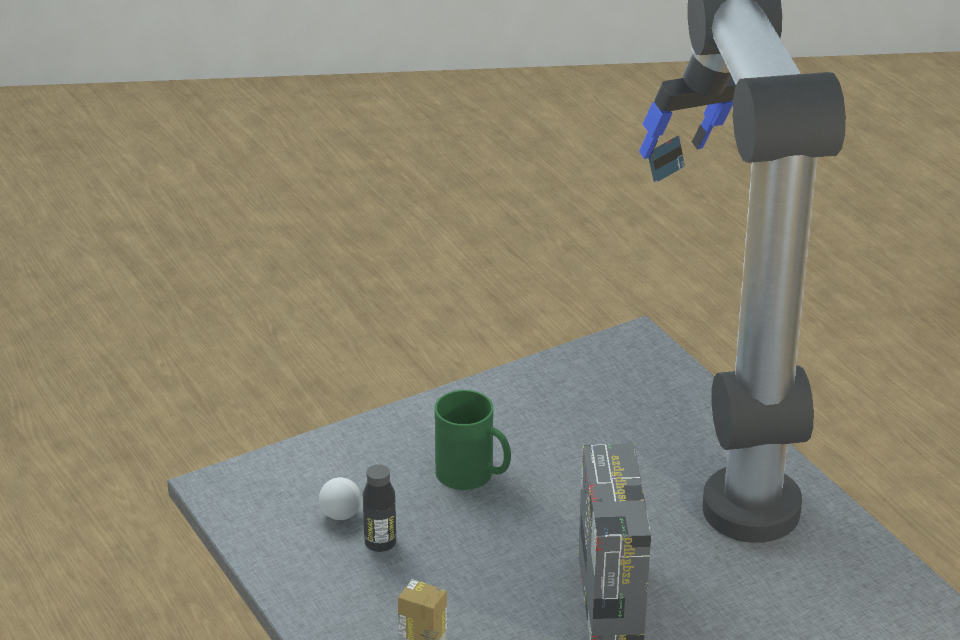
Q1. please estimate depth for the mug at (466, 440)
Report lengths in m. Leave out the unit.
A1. 2.77

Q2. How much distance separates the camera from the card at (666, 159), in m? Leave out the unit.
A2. 3.07

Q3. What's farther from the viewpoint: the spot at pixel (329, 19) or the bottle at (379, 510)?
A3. spot at pixel (329, 19)

